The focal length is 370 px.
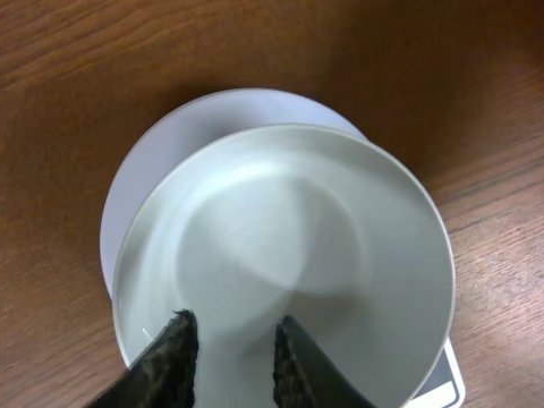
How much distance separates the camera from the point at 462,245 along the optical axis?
0.762 ft

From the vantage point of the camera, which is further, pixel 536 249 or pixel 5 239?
pixel 536 249

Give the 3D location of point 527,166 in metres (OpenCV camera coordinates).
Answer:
(0.154, -0.023, 0.234)

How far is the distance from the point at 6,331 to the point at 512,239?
30.4 centimetres

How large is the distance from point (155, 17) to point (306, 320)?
0.573ft

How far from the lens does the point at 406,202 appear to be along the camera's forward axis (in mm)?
142

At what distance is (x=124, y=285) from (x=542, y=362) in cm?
26.7

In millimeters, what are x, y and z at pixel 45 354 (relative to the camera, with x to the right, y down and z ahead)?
(-128, 85, 197)

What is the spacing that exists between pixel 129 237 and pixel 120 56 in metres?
0.122

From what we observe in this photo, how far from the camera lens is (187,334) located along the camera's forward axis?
0.081m

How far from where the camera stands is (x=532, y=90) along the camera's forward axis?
0.230m

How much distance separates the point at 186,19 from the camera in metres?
0.195

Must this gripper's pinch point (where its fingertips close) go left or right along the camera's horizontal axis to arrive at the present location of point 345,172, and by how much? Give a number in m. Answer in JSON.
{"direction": "right", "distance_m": 0.039}

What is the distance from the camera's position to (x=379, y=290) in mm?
170

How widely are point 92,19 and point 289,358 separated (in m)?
0.197

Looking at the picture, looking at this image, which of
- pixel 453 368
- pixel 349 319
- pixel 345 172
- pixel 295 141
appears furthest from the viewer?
pixel 453 368

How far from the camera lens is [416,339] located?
146 millimetres

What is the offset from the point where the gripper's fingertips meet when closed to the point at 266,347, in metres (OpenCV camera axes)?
(0.006, 0.033, 0.077)

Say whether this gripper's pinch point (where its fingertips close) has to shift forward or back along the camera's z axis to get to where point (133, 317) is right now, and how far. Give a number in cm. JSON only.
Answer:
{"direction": "forward", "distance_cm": 3.5}

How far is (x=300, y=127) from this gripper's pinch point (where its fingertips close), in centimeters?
6.8

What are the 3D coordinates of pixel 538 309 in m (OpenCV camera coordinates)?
(0.168, 0.067, 0.245)

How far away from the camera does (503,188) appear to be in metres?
0.233

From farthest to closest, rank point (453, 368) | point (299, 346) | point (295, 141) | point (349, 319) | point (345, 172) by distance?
point (453, 368), point (349, 319), point (345, 172), point (295, 141), point (299, 346)

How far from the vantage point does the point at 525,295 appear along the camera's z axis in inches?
9.53

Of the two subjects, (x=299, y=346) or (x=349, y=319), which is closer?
(x=299, y=346)

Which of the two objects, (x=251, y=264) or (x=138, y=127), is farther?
(x=138, y=127)

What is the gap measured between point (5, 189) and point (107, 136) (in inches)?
2.45
